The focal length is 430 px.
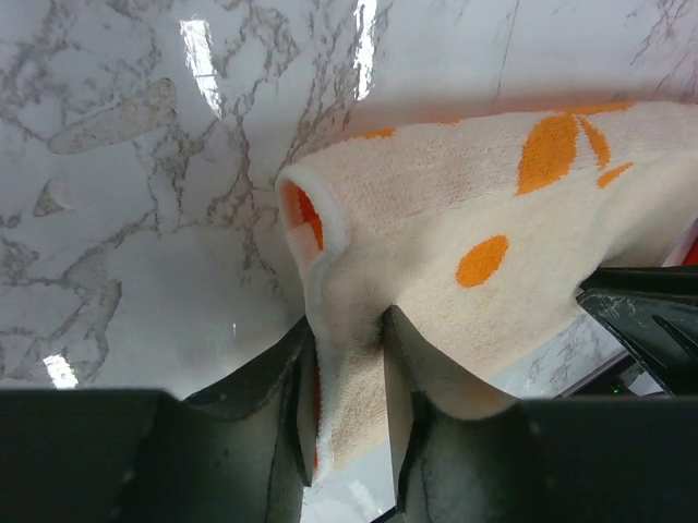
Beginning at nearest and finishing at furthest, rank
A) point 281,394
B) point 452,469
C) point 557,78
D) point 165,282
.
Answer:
point 452,469 < point 281,394 < point 165,282 < point 557,78

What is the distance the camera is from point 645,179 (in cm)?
19.5

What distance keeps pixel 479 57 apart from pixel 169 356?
12.9cm

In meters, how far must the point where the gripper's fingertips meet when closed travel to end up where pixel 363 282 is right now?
0.03

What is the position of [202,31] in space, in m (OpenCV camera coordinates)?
(-0.031, -0.047, 0.086)

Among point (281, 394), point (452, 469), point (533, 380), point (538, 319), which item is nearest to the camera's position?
point (452, 469)

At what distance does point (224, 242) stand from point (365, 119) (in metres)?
0.05

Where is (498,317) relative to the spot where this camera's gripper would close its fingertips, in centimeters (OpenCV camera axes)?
(6.8, 0.7, 4.9)

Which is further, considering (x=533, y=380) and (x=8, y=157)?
(x=533, y=380)

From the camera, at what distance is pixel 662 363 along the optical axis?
23.8 cm

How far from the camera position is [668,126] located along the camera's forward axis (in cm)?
17.0

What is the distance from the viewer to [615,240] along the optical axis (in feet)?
0.74

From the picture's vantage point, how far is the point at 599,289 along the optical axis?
9.36 inches

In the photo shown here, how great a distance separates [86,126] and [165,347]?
0.211ft

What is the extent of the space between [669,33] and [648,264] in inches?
5.66

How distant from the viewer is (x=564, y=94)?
161 mm

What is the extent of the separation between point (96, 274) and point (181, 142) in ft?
0.12

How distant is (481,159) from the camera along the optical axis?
0.12 meters

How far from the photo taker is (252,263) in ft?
0.41

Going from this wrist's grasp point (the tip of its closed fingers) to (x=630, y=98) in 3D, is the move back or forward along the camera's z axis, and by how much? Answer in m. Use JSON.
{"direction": "forward", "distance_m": 0.040}

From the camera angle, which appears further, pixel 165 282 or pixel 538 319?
pixel 538 319

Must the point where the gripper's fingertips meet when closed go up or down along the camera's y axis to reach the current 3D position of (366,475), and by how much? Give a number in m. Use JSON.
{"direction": "down", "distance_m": 0.108}

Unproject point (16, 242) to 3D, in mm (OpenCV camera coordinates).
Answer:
(-70, -4, 88)

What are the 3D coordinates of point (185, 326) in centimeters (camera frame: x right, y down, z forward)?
(-4.9, 1.8, 12.3)

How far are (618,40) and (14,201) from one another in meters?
0.20

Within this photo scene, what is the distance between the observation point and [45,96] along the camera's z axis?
7.8 cm

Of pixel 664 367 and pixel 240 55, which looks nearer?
pixel 240 55
